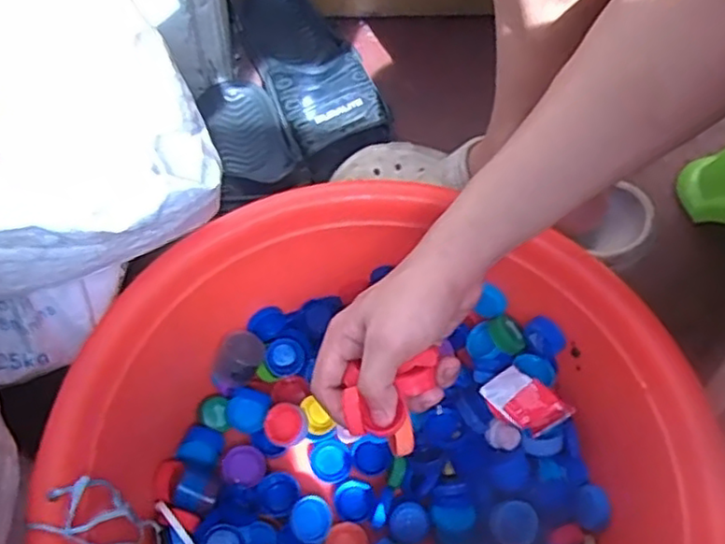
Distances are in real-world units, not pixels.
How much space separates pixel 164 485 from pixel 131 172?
230 millimetres

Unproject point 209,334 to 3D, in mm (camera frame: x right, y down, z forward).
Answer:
(-113, 46, 484)

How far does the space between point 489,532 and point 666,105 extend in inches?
11.81

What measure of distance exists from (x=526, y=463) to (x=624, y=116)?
25.3 cm

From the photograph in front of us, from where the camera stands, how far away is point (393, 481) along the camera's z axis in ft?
1.563

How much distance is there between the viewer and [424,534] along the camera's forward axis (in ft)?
1.558

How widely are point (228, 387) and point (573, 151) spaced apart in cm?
29.7

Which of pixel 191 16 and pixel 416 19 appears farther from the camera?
pixel 416 19

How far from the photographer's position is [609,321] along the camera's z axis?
436 mm

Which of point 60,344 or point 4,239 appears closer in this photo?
point 4,239

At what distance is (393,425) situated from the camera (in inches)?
15.42

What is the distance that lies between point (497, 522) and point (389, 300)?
188 mm

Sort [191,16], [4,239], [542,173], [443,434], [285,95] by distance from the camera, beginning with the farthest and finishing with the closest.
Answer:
[285,95], [191,16], [443,434], [542,173], [4,239]

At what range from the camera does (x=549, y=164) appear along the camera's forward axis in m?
0.362

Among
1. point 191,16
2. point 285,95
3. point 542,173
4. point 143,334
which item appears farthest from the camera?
point 285,95

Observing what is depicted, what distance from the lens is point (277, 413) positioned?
1.627 ft

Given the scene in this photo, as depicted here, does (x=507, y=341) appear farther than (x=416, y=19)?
No

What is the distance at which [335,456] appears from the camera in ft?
1.644

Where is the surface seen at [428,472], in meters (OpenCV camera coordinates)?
(0.046, 0.140, 0.463)

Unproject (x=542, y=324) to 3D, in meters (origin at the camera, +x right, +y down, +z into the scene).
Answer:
(0.125, 0.037, 0.467)

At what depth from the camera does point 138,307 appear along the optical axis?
406mm

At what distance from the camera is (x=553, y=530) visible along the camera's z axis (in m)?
0.468

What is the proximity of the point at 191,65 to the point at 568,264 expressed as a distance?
372 millimetres
